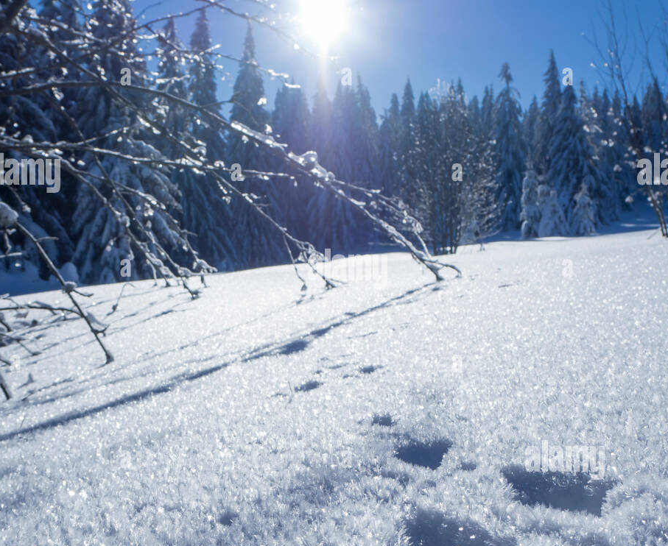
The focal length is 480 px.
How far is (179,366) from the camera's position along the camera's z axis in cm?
271

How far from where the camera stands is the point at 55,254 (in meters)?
16.3

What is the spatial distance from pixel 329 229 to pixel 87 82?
103ft

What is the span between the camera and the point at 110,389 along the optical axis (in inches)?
95.1

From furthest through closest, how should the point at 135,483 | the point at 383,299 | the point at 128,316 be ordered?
the point at 128,316 → the point at 383,299 → the point at 135,483

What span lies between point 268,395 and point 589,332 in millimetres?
1418

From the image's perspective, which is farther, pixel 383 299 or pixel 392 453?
pixel 383 299

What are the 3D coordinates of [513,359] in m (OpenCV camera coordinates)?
(0.72, 0.35, 1.90)

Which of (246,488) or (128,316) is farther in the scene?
(128,316)

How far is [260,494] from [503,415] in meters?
0.75

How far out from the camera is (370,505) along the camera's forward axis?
3.58ft

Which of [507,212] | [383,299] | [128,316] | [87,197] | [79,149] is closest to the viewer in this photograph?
[79,149]

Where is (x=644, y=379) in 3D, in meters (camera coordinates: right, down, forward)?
(1.01, 0.35, 1.53)

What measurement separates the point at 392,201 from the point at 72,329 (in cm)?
349

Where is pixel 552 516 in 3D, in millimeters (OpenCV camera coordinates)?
(463, 518, 986)

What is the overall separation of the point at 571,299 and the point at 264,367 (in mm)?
1831

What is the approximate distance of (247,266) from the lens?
27179mm

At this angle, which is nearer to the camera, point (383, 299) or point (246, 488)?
point (246, 488)

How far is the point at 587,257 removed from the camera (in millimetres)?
4792

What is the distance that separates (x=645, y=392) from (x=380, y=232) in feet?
6.58

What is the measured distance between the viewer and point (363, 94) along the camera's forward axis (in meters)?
46.8

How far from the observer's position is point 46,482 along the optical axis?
1.39 meters

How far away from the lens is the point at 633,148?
10.1 m
